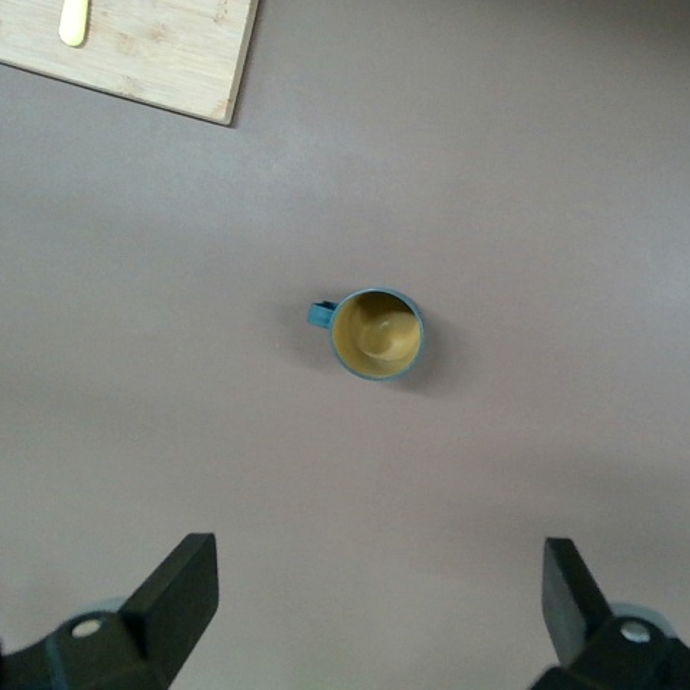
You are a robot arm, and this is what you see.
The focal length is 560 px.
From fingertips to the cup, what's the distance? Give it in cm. 42.9 cm
